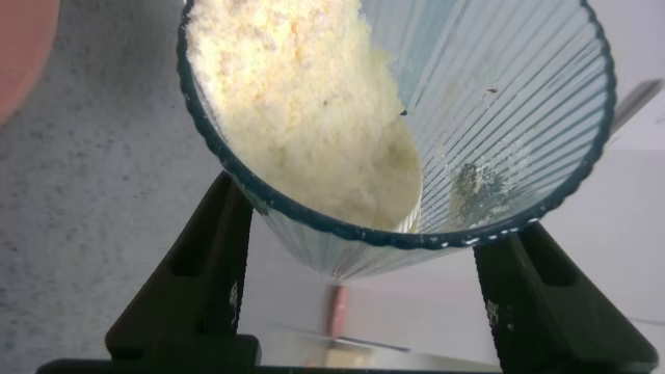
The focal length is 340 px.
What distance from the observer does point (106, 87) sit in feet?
0.71

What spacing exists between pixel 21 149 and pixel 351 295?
0.93m

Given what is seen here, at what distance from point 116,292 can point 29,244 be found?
3.02 inches

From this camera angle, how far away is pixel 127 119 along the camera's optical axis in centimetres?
23.7

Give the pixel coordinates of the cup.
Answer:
(499, 114)

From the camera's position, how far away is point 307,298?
81.5 centimetres

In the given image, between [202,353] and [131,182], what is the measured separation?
0.23 metres

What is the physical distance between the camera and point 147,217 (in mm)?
266

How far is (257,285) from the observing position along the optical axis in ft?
1.66

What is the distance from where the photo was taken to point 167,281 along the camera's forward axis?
0.07 m

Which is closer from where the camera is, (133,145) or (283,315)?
(133,145)

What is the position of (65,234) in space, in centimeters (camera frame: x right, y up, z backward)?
(-15.9, -2.6, -20.0)

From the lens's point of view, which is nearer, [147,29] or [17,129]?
[17,129]

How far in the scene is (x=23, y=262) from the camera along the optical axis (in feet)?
0.59

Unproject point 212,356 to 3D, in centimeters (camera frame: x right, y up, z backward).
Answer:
(-2.1, -3.0, -6.0)

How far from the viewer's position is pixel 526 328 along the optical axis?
7.9 centimetres

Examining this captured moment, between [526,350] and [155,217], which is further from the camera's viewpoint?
[155,217]

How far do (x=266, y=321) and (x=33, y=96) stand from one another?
47.4cm
